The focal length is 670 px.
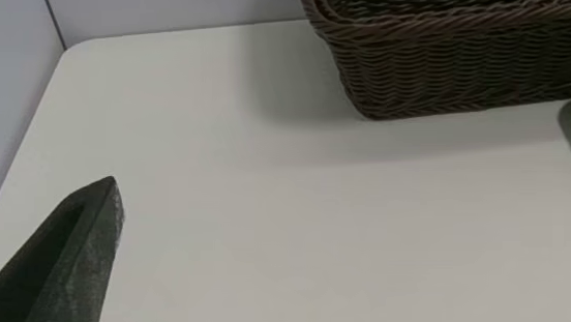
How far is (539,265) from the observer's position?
386 mm

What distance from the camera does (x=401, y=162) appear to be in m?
0.476

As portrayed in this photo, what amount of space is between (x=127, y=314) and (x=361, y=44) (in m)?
0.226

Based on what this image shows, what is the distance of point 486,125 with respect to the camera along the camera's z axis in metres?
0.496

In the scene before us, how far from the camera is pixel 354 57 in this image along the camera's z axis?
0.471 metres

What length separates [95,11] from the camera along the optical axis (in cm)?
65.2

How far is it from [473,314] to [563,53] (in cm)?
21.2

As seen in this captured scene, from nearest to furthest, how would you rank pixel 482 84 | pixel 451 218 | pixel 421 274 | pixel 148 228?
pixel 421 274
pixel 451 218
pixel 148 228
pixel 482 84

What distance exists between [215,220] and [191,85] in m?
0.175

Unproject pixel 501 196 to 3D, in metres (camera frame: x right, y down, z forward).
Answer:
(0.143, 0.023, 0.435)

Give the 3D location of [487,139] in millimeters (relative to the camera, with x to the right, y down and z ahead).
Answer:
(148, -16, 483)

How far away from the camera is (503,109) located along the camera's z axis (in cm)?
51.0

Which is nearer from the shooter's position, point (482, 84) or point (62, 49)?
point (482, 84)

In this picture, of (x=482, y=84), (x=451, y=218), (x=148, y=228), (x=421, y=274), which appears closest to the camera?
(x=421, y=274)

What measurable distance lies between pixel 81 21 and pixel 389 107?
32.7cm

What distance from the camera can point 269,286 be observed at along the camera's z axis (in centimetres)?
40.0

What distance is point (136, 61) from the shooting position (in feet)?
2.064

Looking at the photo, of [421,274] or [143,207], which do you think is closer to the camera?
[421,274]

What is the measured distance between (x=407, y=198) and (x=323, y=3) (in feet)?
0.466

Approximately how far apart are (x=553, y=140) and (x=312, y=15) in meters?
0.194

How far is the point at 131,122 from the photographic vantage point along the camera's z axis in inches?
21.75

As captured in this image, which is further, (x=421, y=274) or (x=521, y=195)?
(x=521, y=195)

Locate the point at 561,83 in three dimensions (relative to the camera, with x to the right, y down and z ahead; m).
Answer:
(0.207, -0.058, 0.495)
